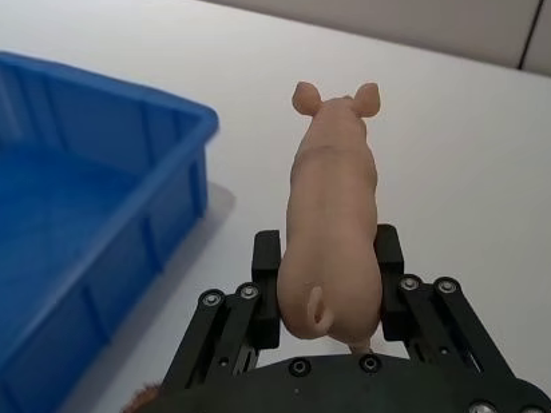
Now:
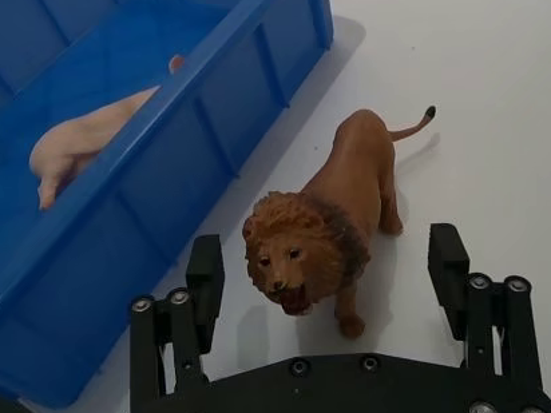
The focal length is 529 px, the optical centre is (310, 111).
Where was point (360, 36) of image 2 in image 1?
[231, 204]
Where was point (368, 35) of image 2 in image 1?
[238, 203]
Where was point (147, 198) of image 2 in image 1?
[25, 379]
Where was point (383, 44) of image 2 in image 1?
[249, 215]
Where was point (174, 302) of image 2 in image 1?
on the gripper
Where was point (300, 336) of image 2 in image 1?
out of view
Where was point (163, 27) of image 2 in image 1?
[46, 179]
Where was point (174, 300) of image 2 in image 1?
on the gripper
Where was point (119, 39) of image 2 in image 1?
out of view
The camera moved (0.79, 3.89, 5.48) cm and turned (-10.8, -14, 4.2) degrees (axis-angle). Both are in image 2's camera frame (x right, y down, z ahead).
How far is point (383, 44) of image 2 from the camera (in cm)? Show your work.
In image 1: (249, 215)
Lens distortion: small
Without the rotation = (249, 215) rotated by (10.8, 14, -4.2) degrees = (383, 113)
Parallax in y = 113 - 44 = 69 px
Pixels from centre = 113 - 111 = 2 px
Depth = (focal length * move down - pixels from centre * move ahead) / parallax = (529 * 3.89 - 2 * 5.48) / 69 = (2057.81 - 10.96) / 69 = 2046.85 / 69 = 29.7 cm
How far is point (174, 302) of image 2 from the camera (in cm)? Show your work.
In image 1: it moves with the camera, so can't triangulate
Depth by eye: about 14.6 cm
